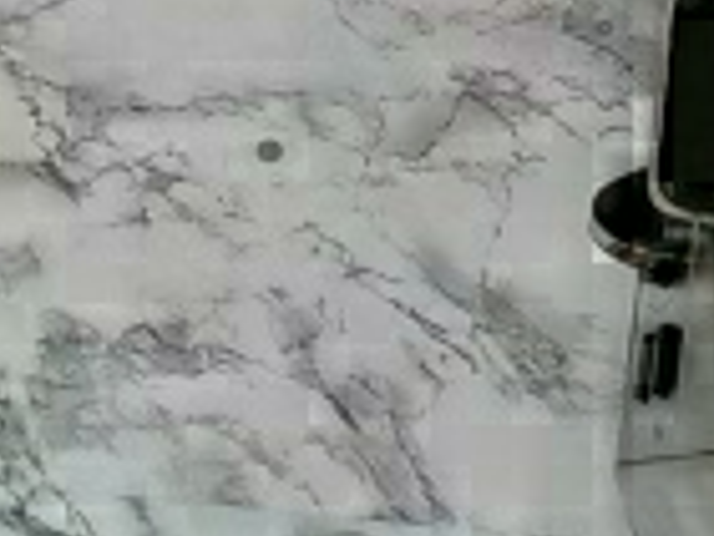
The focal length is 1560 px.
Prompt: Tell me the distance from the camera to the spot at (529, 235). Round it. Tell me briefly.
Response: Close to 15 in.

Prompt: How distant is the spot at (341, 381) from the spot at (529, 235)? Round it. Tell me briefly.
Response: Roughly 2 in in a straight line.

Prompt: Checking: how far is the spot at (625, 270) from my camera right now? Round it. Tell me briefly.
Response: 15 in, roughly.

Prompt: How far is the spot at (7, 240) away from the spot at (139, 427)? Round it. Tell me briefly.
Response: Somewhere around 2 in.

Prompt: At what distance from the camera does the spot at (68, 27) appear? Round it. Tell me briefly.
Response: The spot at (68, 27) sits about 15 in away.

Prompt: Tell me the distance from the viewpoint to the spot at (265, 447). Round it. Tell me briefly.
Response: Depth: 15 in.

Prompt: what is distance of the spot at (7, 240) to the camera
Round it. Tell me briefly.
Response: Looks like 15 in.

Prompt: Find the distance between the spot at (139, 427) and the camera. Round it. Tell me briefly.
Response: It's roughly 15 in from the lens.

